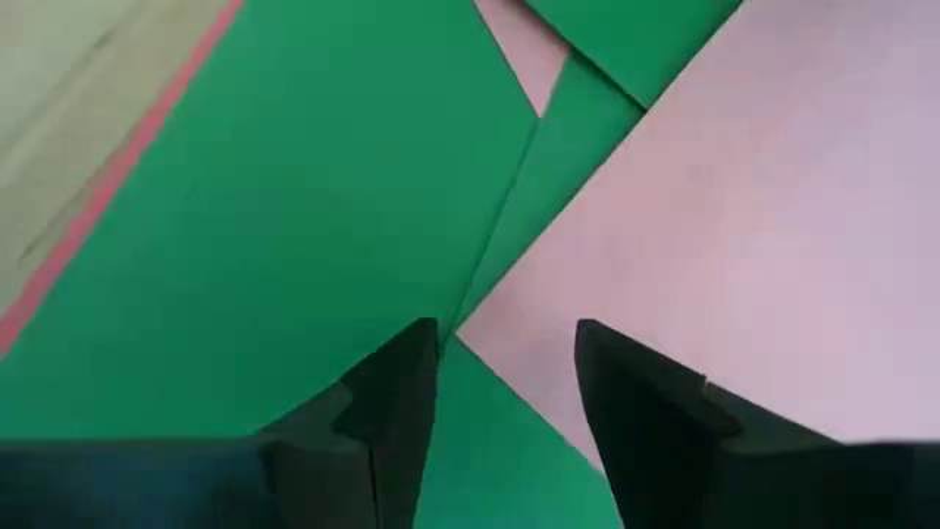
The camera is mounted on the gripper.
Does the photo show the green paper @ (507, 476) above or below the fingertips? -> below
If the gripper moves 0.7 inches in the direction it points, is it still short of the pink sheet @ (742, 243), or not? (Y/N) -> Y
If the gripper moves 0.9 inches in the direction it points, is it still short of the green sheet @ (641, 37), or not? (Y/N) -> Y
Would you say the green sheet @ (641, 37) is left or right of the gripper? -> right
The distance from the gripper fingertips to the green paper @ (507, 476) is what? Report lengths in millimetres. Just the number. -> 32
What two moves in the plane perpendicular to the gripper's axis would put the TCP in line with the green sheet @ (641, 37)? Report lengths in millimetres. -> 38 to the right / 69 up
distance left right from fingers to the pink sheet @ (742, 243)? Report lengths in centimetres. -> 7 to the right
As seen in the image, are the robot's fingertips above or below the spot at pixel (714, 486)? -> above
